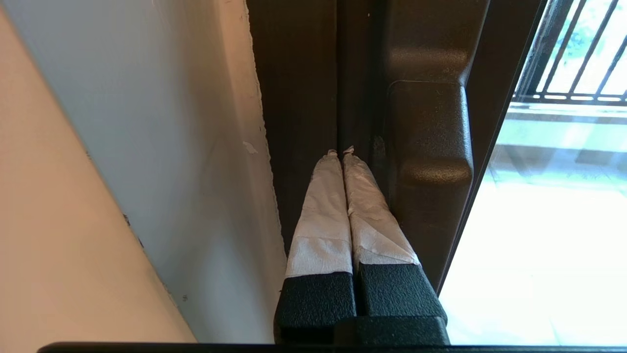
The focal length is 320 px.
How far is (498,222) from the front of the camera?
1.483m

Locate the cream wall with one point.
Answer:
(146, 146)

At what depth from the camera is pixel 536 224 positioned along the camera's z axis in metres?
1.450

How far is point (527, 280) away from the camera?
1.264m

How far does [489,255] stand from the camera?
137.5 centimetres

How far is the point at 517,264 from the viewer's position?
1.324 m

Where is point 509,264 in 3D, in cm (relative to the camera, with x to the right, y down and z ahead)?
(81.2, 34.5, 132.7)

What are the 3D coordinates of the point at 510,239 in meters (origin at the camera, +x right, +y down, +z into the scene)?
(0.875, 0.259, 1.420)

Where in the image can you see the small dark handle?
[428,146]

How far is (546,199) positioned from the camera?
156.1cm

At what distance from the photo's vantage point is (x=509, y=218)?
1.509m

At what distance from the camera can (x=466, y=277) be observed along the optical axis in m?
1.297
